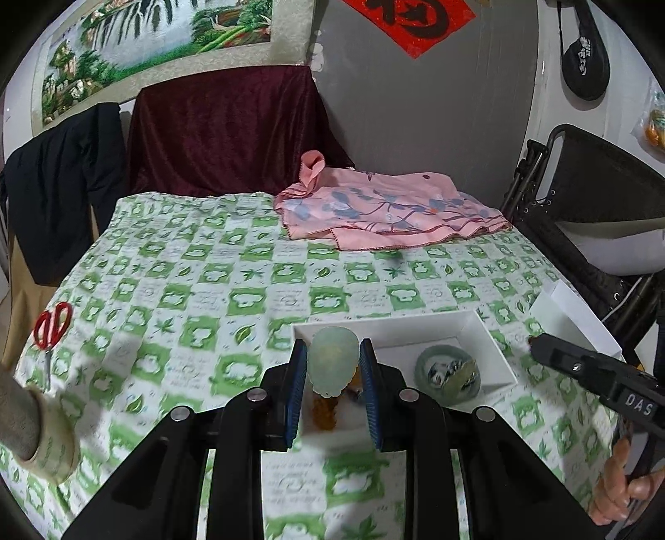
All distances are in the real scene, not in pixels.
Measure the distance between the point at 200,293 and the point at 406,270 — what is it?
0.274 meters

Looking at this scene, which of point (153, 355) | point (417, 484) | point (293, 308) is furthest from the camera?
point (293, 308)

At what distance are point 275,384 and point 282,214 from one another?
38.9 centimetres

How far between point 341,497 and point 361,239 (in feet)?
1.064

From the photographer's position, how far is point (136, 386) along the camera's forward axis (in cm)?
17.2

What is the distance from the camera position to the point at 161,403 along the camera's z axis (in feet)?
0.549

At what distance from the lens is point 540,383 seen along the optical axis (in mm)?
210

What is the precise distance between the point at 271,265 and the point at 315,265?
0.059m

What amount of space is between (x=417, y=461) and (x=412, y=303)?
10.40 inches

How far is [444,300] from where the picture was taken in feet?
1.022

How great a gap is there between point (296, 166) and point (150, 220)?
0.322 m

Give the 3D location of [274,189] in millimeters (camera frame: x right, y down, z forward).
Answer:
(-124, -195, 500)

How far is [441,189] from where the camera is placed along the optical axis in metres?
0.648

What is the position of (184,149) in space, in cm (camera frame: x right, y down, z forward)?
(-32.2, -28.9, 42.9)

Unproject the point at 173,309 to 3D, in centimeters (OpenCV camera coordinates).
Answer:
(-18.5, 3.1, 25.3)

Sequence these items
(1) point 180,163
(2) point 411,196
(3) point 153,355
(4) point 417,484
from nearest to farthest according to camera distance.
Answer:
1. (4) point 417,484
2. (3) point 153,355
3. (1) point 180,163
4. (2) point 411,196

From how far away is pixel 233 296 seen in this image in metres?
0.280

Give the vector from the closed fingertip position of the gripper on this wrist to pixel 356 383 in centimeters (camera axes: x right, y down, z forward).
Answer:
(1.9, 4.9, 7.2)

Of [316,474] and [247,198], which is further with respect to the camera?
[247,198]

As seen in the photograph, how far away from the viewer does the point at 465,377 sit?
20.3 centimetres

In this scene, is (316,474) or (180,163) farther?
(180,163)

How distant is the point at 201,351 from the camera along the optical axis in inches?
8.60

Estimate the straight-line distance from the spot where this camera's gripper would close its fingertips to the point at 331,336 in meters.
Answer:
0.007

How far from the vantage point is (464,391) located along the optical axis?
20.5 centimetres

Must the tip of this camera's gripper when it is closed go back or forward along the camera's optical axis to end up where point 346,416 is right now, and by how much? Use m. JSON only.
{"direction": "forward", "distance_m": 0.058}

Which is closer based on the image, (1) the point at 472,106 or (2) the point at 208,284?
(2) the point at 208,284

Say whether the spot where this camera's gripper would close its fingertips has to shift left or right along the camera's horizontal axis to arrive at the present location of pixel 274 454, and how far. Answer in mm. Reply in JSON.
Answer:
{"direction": "left", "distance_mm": 44}
